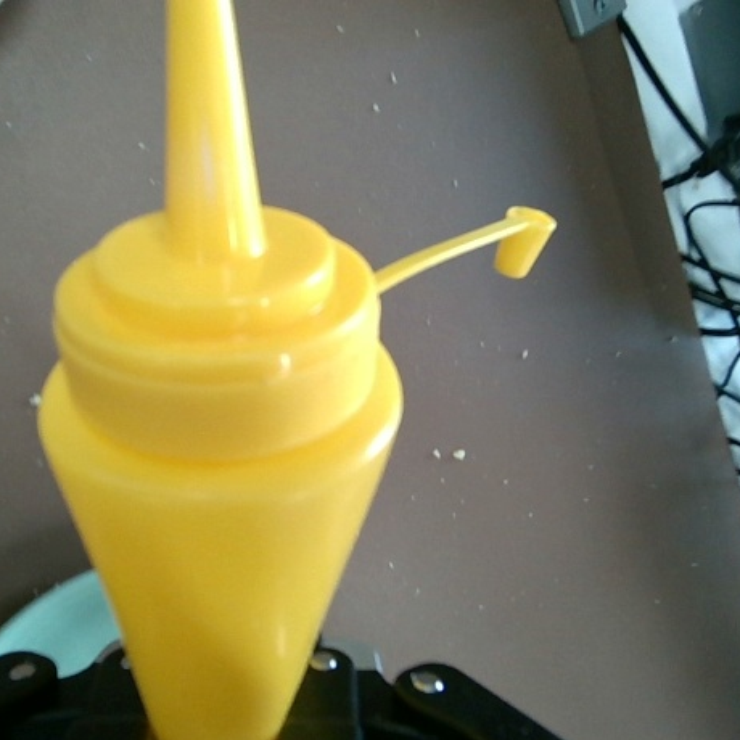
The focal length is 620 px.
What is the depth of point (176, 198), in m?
0.064
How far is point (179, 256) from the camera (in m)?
0.065
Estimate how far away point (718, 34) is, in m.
0.398
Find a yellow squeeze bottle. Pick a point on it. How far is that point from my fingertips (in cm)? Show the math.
Where the fingertips would meet: pixel (257, 615), depth ≈ 16.4 cm
Yellow squeeze bottle: pixel (221, 406), depth ≈ 6.3 cm
Forward = object depth − fingertip depth = 6.3 − 16.4 = -10.1 cm
Right of the fingertips ≈ 0.3 cm
Down from the fingertips ≈ -5.8 cm
Distance = √(forward² + right² + down²) = √((-10.1)² + 0.3² + (-5.8)²) = 11.7 cm
